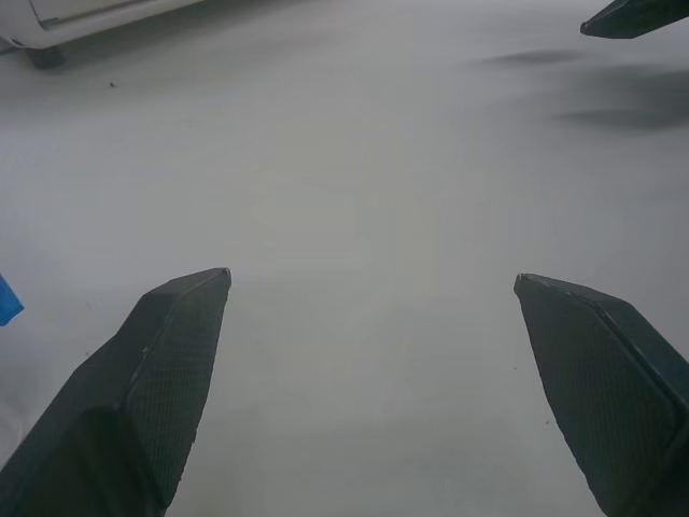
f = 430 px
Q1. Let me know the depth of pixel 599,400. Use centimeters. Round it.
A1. 7 cm

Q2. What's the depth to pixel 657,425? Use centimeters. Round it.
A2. 6 cm

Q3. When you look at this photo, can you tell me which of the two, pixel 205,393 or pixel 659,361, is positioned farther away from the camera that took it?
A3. Pixel 205,393

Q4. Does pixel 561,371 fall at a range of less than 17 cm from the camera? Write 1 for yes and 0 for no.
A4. 1

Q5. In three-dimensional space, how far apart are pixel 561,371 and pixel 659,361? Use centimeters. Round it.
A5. 2 cm

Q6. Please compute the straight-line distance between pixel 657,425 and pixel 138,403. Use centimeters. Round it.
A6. 7 cm

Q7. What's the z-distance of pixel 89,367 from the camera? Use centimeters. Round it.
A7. 6 cm

